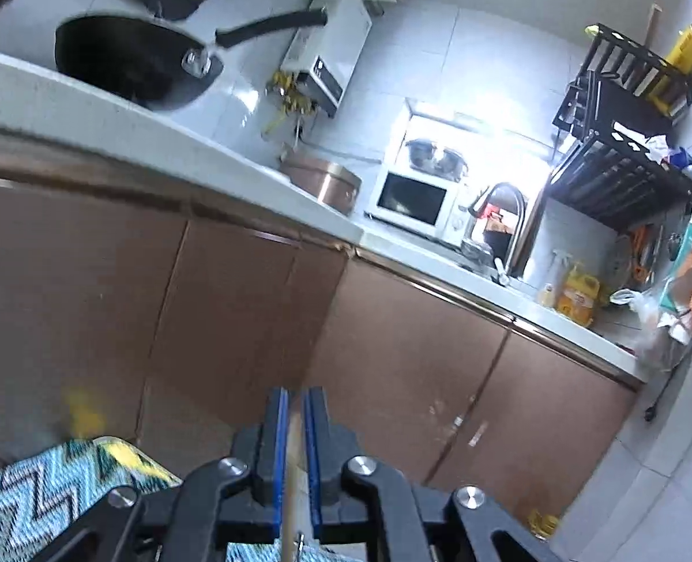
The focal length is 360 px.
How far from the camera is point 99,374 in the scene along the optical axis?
29.3cm

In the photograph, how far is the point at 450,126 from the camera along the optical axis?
1428 mm

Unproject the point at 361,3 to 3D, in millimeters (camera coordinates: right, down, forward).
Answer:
(122, -1223, 1208)

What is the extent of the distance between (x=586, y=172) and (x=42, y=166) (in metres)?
1.285

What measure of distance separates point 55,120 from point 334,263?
700 mm

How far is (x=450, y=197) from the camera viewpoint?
1.351 m

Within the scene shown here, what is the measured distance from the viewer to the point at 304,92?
4.083 ft

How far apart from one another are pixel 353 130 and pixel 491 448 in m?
1.358

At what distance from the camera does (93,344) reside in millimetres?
276

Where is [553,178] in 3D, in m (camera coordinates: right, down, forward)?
(0.788, -0.388, 1.125)

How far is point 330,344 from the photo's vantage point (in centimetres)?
94.5

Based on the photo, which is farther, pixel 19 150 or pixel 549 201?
pixel 549 201

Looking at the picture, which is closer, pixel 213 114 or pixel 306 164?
pixel 213 114

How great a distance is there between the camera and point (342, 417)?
0.933m

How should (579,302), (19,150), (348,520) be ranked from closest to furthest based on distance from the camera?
(348,520)
(19,150)
(579,302)

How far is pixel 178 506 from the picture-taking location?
5.8 cm

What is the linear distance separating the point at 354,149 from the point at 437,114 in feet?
1.350

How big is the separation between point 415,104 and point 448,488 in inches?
58.78

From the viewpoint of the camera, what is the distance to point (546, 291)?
4.033ft

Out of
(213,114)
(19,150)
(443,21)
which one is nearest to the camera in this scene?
(19,150)

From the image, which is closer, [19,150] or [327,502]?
[327,502]

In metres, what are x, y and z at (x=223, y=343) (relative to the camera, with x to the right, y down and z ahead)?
(-0.186, 0.094, 0.511)
